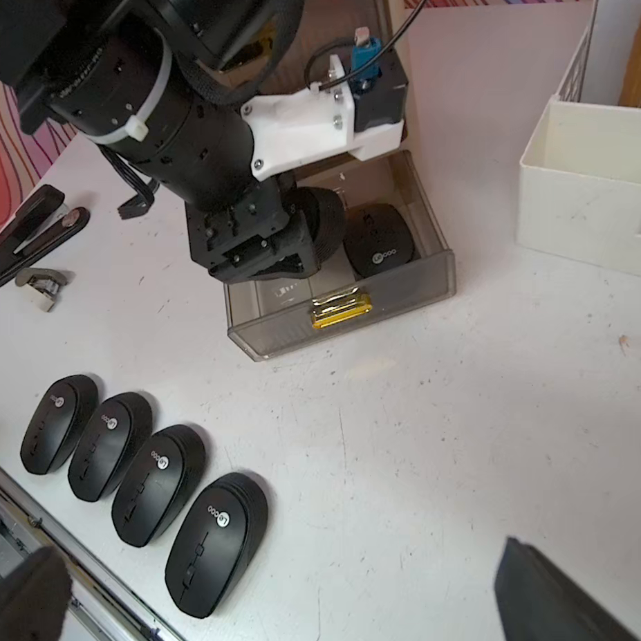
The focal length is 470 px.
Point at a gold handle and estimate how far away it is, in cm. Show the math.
Location: (335, 309)
Endpoints: (311, 316), (369, 298)
Size in the image = √((369 - 311)² + (316 - 298)²) = 61 px
Actual size ≈ 5.1 cm
Depth = focal length × actual size / size in the image = 470 × 5.1 / 61 = 39.3 cm
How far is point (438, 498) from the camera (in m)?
0.341
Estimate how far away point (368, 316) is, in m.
0.411
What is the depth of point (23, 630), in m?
0.082
